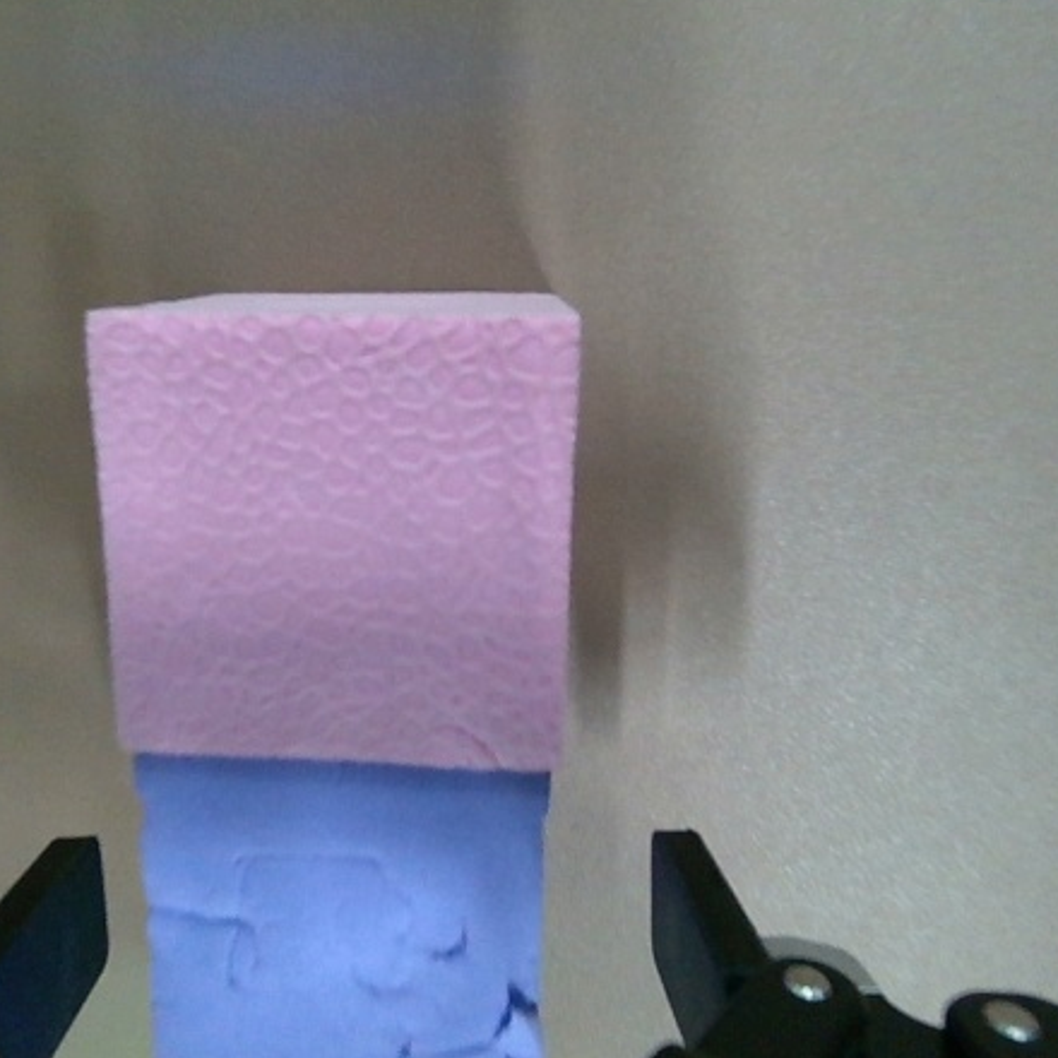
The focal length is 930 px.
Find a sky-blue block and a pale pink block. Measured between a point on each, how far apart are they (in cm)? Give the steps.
Sky-blue block: at (347, 912), depth ~ 13.2 cm
Pale pink block: at (335, 472), depth ~ 11.8 cm
Offset across the image ~ 6.2 cm
Depth offset = 13.2 - 11.8 = 1.4 cm
Straight-line distance = sqrt(offset across the image**2 + depth offset**2) = sqrt(6.2**2 + 1.4**2) = 6.4 cm
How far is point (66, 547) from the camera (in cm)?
19.2
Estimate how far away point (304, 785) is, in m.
0.129
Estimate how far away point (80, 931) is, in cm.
13.9
